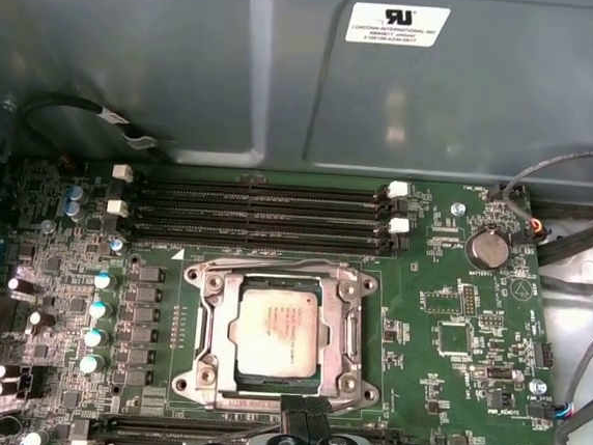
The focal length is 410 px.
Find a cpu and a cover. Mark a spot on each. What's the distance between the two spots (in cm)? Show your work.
Cpu: pixel (275, 330), depth ≈ 20.5 cm
Cover: pixel (341, 323), depth ≈ 20.8 cm
Offset across the image ≈ 3.4 cm
Depth offset = 20.8 − 20.5 = 0.3 cm
Straight-line distance = √(offset across the image² + depth offset²) = √(3.4² + 0.3²) = 3.4 cm
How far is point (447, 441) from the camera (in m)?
0.20
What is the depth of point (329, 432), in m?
0.12
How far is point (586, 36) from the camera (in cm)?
13.2
